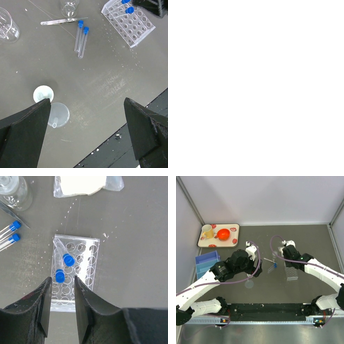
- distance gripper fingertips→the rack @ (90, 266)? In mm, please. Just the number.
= 131
